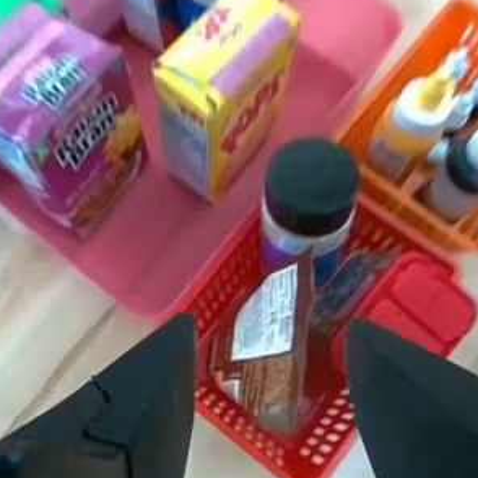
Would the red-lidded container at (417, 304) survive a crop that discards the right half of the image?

no

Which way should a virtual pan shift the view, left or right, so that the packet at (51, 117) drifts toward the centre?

left

